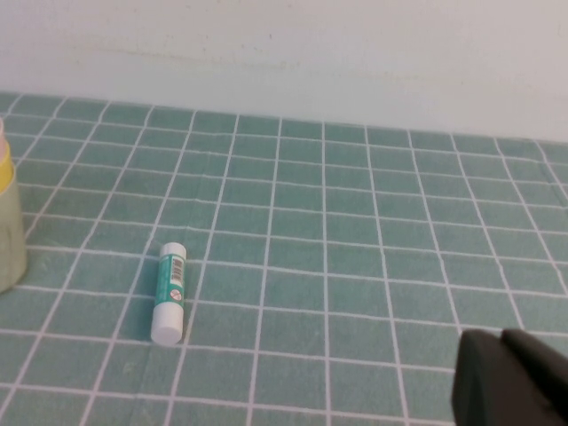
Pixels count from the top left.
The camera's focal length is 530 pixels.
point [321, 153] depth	56.9 cm
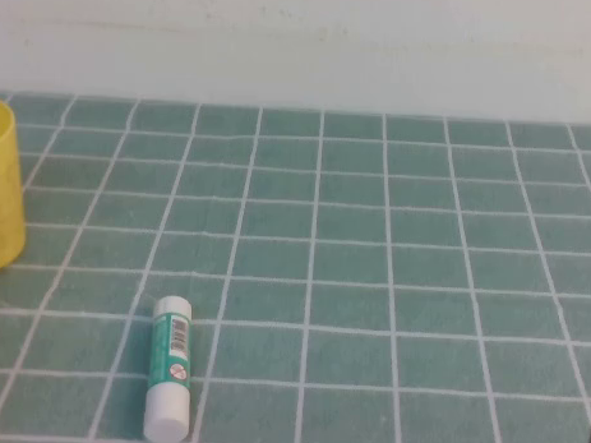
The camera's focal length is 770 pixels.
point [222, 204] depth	51.7 cm
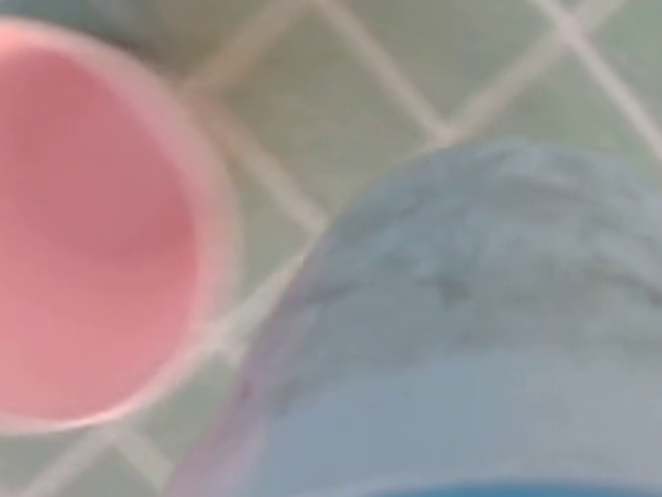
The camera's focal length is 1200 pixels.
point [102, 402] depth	24.4 cm
